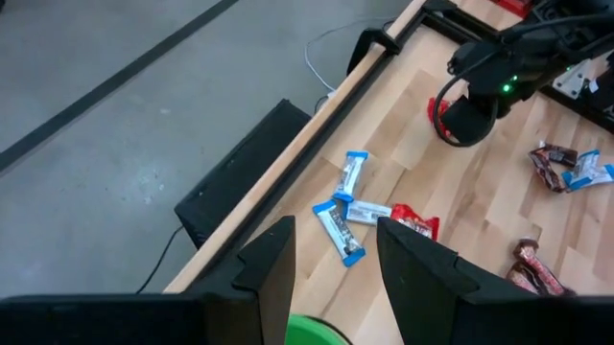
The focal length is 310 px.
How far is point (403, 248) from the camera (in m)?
0.082
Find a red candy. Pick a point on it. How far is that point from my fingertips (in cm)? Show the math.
Where the fingertips would meet: pixel (338, 230), depth ≈ 11.0 cm
Red candy: pixel (406, 212), depth ≈ 45.2 cm
Ahead = object depth - fingertip depth = 45.2 - 11.0 = 34.2 cm
Right of the fingertips ≈ 13.1 cm
Down from the fingertips ≈ 3.4 cm
Straight-line distance = sqrt(ahead^2 + right^2 + down^2) = sqrt(34.2^2 + 13.1^2 + 3.4^2) = 36.8 cm
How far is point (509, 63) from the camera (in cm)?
35.0
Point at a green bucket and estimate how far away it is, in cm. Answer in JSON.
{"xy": [308, 332], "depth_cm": 26.8}
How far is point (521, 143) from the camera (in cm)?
55.1
